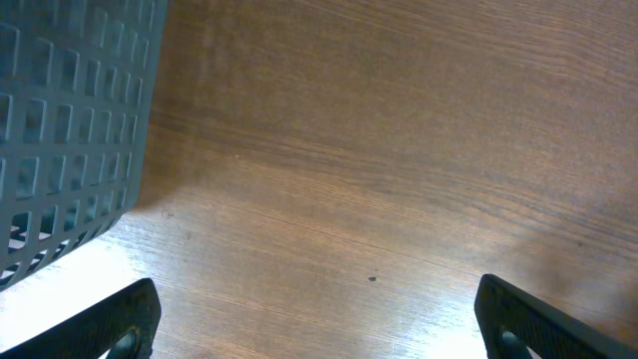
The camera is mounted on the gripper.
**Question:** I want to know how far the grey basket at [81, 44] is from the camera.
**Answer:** about 225 mm

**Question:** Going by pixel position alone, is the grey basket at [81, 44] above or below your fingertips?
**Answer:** above

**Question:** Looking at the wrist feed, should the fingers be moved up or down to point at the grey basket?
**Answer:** up

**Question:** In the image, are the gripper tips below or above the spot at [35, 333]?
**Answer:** above

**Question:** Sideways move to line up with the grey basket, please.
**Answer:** left by 167 mm

